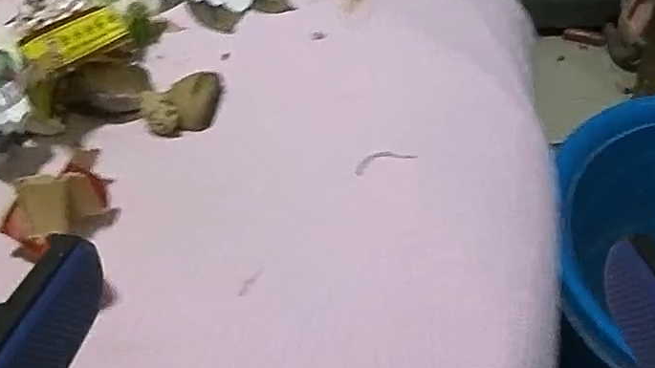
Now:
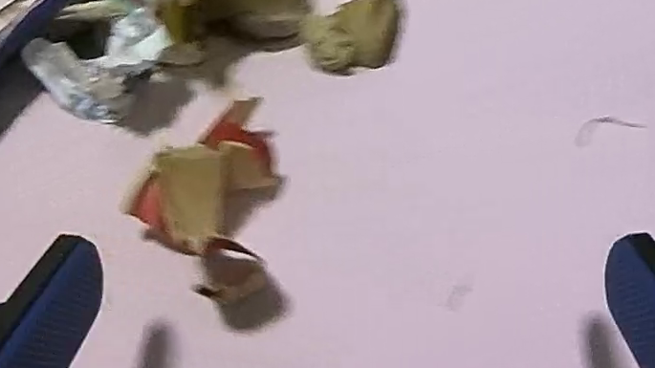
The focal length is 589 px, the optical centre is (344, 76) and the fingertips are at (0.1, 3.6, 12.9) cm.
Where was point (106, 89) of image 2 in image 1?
out of view
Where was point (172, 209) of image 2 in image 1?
[29, 224]
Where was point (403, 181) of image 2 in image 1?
[211, 208]
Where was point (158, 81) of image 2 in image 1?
[28, 147]
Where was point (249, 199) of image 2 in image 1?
[90, 224]
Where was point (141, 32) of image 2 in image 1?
[8, 101]
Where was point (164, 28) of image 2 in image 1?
[28, 99]
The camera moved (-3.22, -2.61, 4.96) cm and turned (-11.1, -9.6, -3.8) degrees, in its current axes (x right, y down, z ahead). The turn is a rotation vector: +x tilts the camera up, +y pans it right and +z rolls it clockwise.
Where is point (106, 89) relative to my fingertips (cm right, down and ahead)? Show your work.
In image 1: out of view, so can't triangulate
Depth ≈ 18.1 cm
Right of the camera ≈ -7.8 cm
Down from the camera ≈ 0.4 cm
Offset = (right, down, depth) − fingertips = (-7.8, 0.4, 18.1) − (0.1, 3.6, 12.9) = (-7.9, -3.2, 5.2) cm
Between the fingers? no
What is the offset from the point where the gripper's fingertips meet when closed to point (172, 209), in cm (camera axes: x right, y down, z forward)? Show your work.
In image 1: (29, 224)
Lens distortion: too large to triangulate
Depth ≈ 13.5 cm
Right of the camera ≈ -4.1 cm
Down from the camera ≈ 3.2 cm
Offset = (right, down, depth) − fingertips = (-4.1, 3.2, 13.5) − (0.1, 3.6, 12.9) = (-4.2, -0.4, 0.6) cm
Between the fingers? maybe
